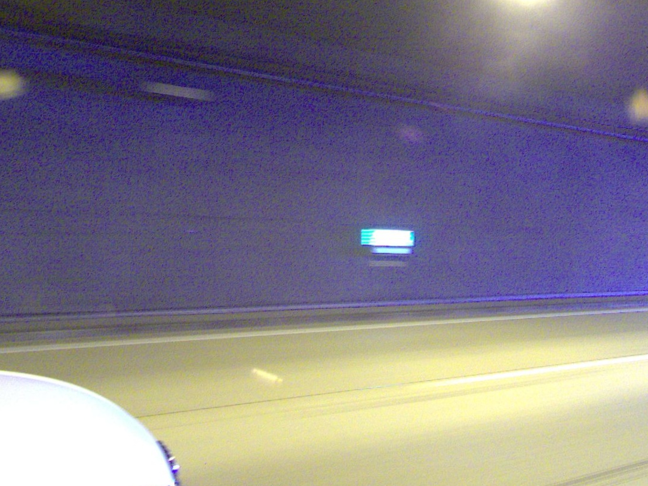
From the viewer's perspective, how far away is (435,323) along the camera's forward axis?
32.6 ft

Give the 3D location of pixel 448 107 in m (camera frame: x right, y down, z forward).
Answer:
(2.76, -2.89, 12.85)

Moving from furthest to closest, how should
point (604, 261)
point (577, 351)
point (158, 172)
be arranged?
point (604, 261) → point (158, 172) → point (577, 351)

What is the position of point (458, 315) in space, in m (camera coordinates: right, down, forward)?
(2.54, 1.31, 10.94)

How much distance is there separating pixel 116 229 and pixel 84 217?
501 millimetres

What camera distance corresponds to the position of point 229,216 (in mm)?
10651

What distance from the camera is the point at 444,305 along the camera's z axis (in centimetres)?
1164

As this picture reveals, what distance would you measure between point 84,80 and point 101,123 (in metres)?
0.70

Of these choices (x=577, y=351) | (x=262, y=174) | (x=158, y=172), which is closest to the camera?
(x=577, y=351)

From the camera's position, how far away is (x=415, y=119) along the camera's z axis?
41.0ft

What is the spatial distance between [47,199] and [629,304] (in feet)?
39.9

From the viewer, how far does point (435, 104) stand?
1262 cm

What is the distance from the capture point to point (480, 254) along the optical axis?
13.4 metres

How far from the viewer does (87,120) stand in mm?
9579

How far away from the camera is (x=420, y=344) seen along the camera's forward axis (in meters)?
8.09

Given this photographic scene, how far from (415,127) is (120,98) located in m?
5.95

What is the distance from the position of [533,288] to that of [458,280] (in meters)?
2.31

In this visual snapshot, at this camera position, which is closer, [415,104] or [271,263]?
[271,263]

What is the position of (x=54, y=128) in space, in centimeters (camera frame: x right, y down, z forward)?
(-417, -172, 934)

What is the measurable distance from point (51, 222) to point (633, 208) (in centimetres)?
1443

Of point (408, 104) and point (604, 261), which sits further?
point (604, 261)

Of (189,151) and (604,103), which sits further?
(604,103)

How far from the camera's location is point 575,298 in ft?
44.0
